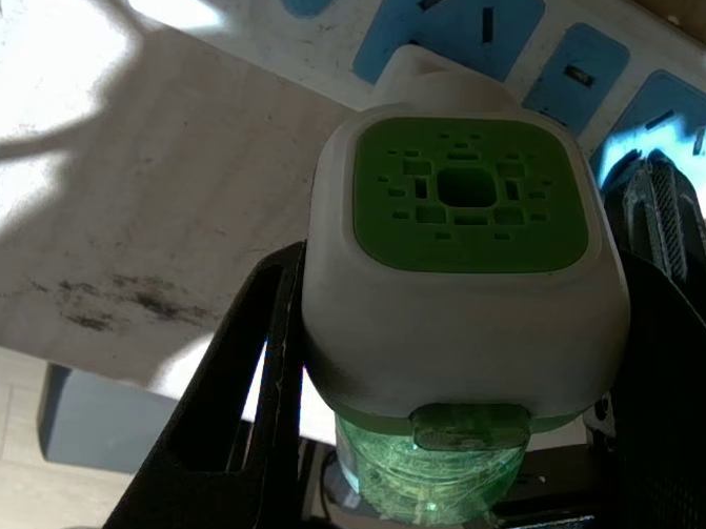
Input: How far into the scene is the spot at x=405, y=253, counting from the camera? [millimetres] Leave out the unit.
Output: 101
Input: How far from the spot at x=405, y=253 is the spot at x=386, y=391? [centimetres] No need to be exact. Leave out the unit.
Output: 2
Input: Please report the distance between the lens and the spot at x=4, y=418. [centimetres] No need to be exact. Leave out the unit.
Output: 133
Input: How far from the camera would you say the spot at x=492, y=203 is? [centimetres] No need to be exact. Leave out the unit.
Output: 11
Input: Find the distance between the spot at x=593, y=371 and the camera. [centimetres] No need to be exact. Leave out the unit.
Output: 10
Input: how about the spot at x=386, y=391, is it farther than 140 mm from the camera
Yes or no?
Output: No
